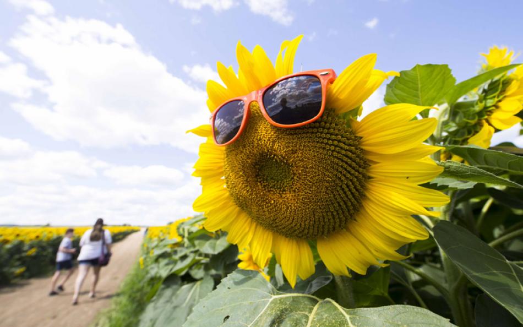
For this image, determine the depth of the sunglasses frame at 259,98.

Somewhere near 35.8 centimeters.

i need the depth for the spot at 285,105

Close to 33.9 centimeters.

Is the distance from the camera to the spot at 423,90 smaller than the distance from the camera to the sunglasses lens at 294,99?

nope

Which of the spot at 217,162 or the red sunglasses at 276,104 is the shorter distance from the camera?

The red sunglasses at 276,104 is nearer.

How far apart, point to point, are the sunglasses lens at 294,99 and the large green leaf at 294,308?

Somewhere around 19.5 centimeters.

What's the z-distance of the sunflower center disc at 297,175 from the camera?

Approximately 34.9 centimeters.

Measure the straight-line distance from the sunglasses frame at 259,98 to the sunflower at 318,173.

About 9.9 centimeters apart.

Is the large green leaf at 294,308 in excess of 20 centimeters from the lens?

yep

